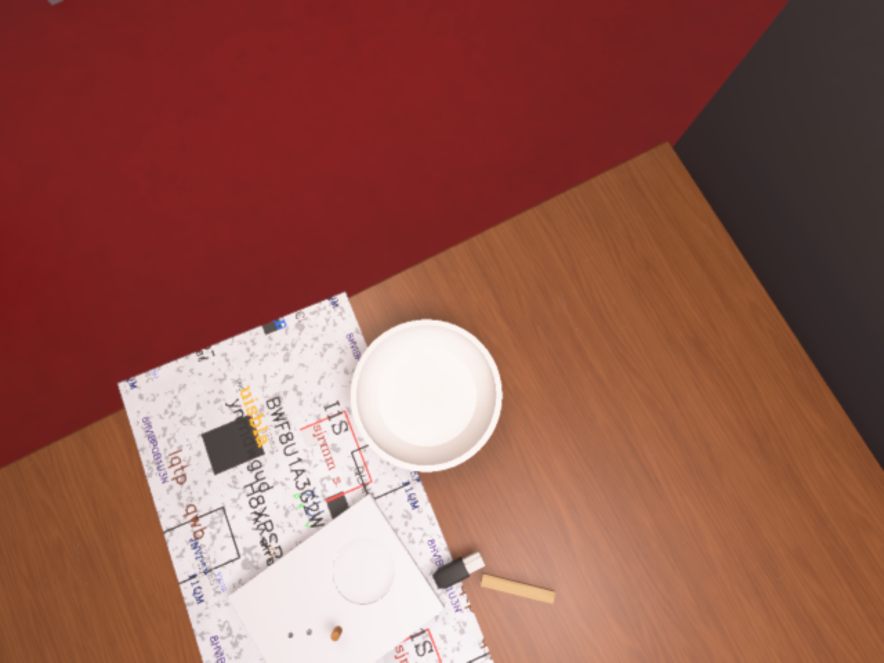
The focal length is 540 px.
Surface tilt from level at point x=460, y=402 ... 0°
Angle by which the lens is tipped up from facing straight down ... 11°
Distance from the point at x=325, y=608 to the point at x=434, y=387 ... 20 cm
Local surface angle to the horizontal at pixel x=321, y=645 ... 0°
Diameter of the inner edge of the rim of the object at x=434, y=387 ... 12 cm
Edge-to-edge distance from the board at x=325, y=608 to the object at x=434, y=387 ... 4 cm
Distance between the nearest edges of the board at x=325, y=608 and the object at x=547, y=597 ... 3 cm
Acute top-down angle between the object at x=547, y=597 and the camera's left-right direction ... 13°
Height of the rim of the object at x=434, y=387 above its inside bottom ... 2 cm
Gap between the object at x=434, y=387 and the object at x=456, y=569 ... 7 cm
